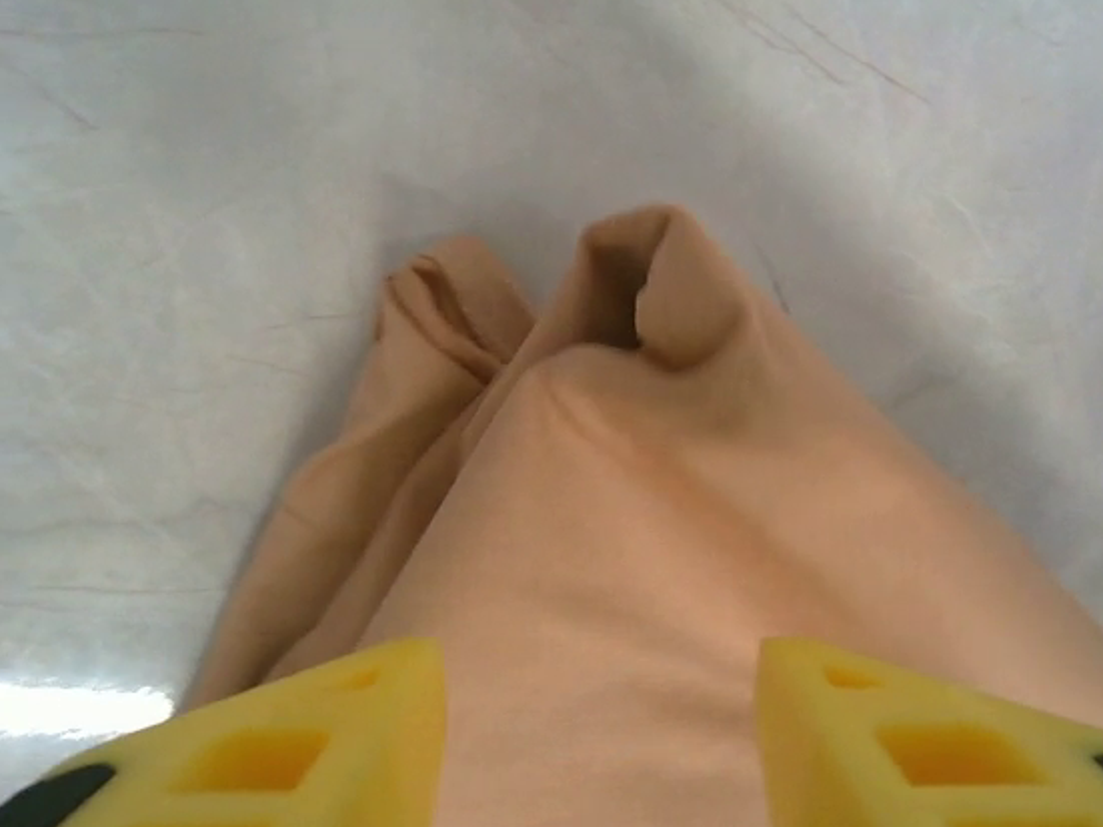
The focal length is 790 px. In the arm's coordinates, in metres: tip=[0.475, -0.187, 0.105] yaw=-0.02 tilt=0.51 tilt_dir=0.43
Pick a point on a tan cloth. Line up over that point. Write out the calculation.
Tan cloth: at (615, 489)
Where the gripper would land: (454, 509)
Gap right in the image ≈ 0.028 m
Gap up in the image ≈ 0.002 m
Image right, in the arm's axes = (cos(yaw), sin(yaw)) = (cos(-0.02), sin(-0.02)) = (1.000, -0.020)
Image up, in the arm's axes = (-sin(yaw), cos(yaw)) = (0.020, 1.000)
Move = gap right × image right + gap up × image up = 0.028 × (1.000, -0.020) + 0.002 × (0.020, 1.000) = (0.028, 0.001) m
New position = tip + move = (0.475, -0.187) + (0.028, 0.001) = (0.503, -0.186) m
Length of the move = √(0.028² + 0.001²) = 0.028 m
Lined up before moving (within 0.02 m)? 0.028 ≥ 0.02, so no
